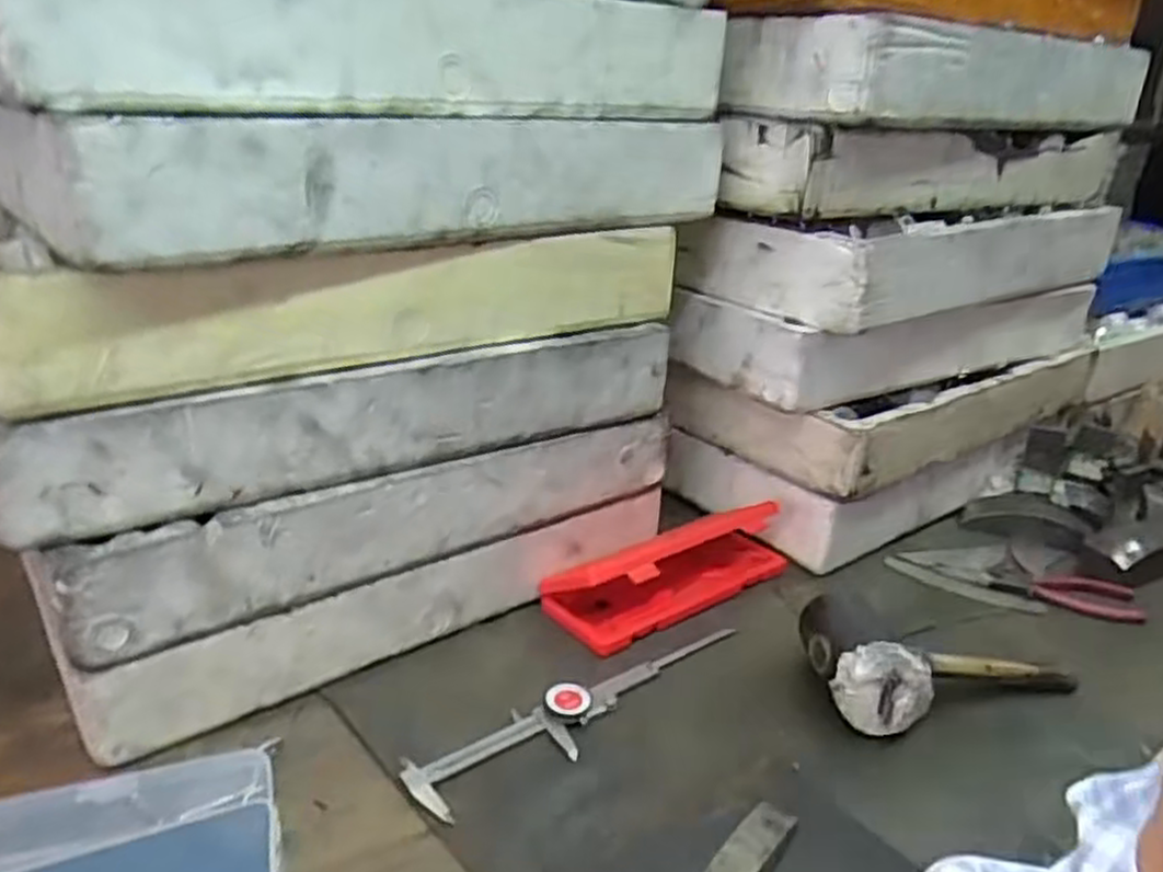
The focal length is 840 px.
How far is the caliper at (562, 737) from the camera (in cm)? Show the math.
Endpoints: (399, 778), (735, 632)
Actual size: about 29.7 cm
Size in the image = sqrt((735 - 399)^2 + (778 - 632)^2) = 366 px
Distance from the camera = focal length * actual size / size in the image = 840 * 29.7 / 366 = 68.2 cm
